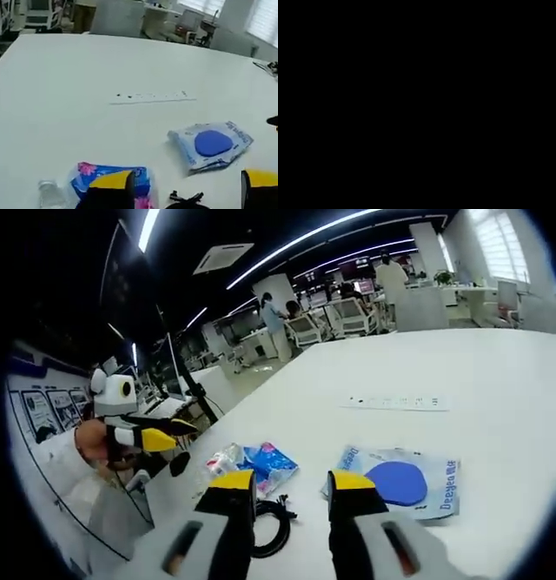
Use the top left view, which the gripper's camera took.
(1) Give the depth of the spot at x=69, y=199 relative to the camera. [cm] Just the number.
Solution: 23.0
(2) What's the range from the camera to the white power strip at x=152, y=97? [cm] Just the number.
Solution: 53.4
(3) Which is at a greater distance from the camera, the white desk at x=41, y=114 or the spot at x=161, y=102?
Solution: spot at x=161, y=102
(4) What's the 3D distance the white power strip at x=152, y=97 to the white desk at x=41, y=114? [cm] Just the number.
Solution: 32.5
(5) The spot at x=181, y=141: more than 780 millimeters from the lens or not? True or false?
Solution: false
